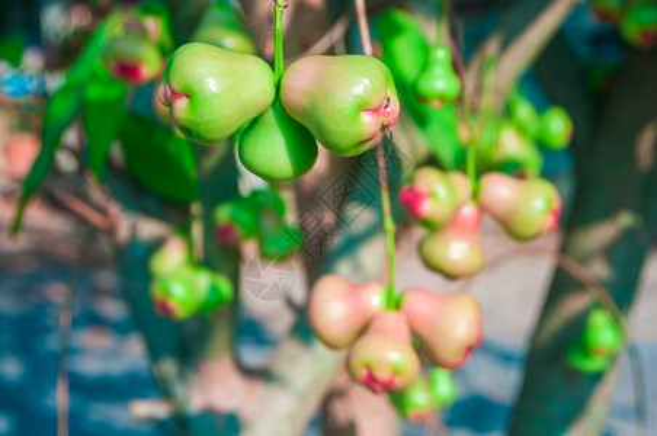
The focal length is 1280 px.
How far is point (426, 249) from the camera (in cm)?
72.2
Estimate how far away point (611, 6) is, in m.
0.845
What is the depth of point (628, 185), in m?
0.940
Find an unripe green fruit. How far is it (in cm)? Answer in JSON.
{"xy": [342, 101], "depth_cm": 50.8}
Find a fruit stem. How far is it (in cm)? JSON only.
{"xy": [388, 231], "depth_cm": 62.1}
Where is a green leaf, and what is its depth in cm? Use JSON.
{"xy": [64, 111], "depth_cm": 70.9}
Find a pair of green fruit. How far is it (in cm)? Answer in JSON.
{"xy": [282, 106], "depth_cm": 53.4}
